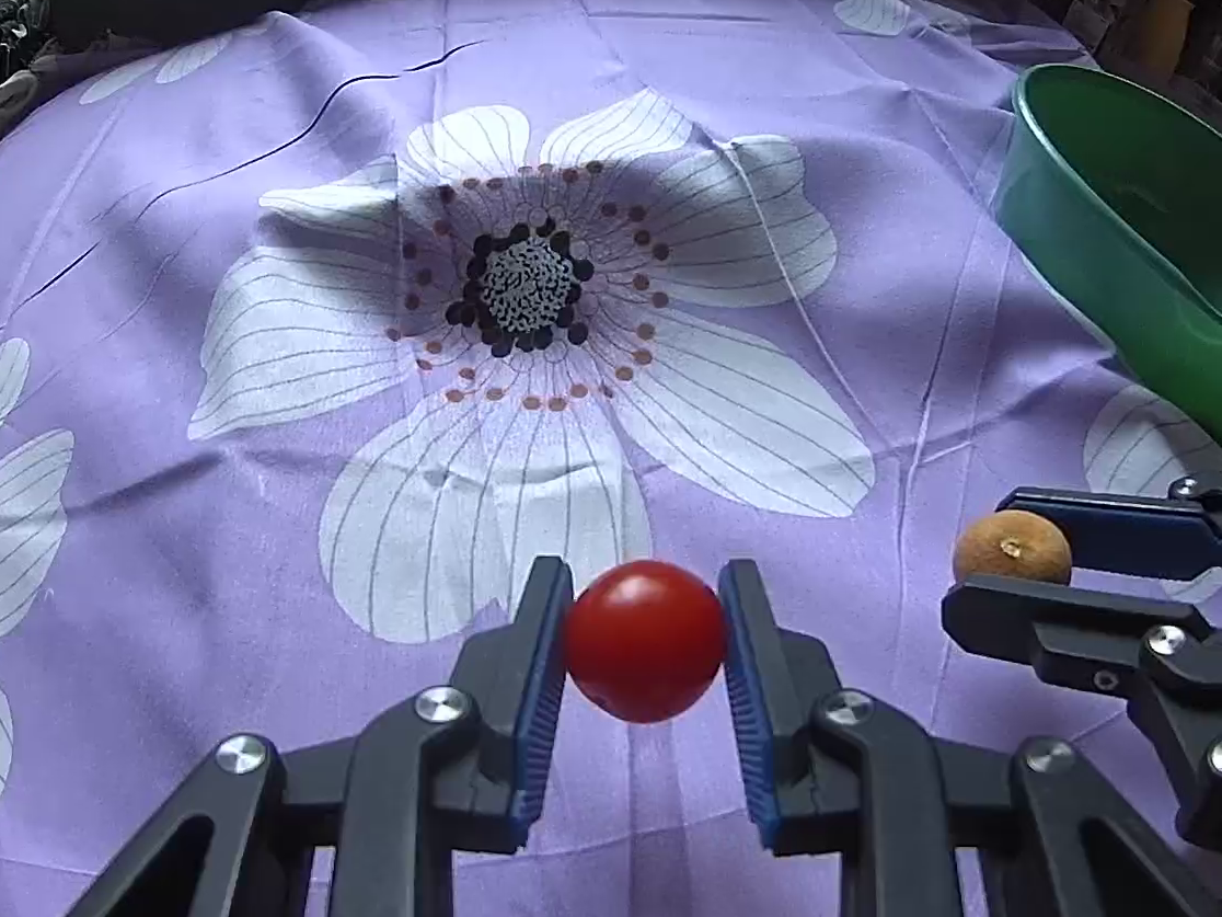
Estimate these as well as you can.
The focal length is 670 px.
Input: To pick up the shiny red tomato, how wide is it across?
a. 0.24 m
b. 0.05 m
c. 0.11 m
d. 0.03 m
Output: d. 0.03 m
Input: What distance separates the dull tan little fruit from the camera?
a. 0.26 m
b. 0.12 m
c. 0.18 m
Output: b. 0.12 m
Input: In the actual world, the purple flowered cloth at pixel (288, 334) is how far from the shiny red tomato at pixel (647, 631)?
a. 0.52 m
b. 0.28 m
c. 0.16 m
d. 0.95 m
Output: c. 0.16 m
